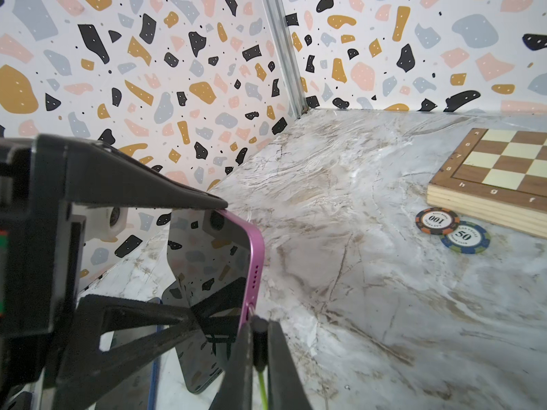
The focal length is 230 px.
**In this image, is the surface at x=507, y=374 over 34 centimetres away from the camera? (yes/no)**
No

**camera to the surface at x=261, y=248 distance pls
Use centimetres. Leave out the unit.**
10.6

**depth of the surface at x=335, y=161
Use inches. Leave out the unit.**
16.8

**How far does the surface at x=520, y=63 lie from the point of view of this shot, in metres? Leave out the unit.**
0.350

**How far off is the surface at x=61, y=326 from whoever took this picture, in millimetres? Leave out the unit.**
113

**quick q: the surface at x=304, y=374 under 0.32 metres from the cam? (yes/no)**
Yes

